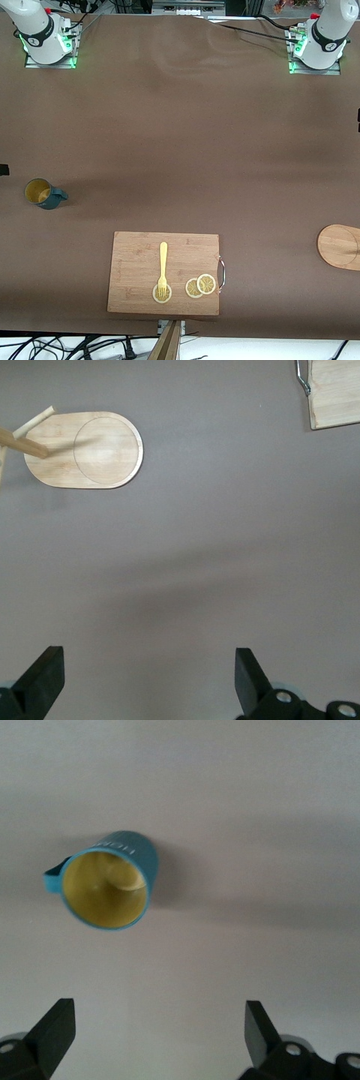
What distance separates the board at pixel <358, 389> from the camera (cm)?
52.0
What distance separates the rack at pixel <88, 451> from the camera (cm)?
52.6
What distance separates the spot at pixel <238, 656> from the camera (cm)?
14.4
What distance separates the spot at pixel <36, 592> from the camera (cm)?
56.7
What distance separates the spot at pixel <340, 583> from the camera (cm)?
58.9
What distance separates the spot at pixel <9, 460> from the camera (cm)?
52.9
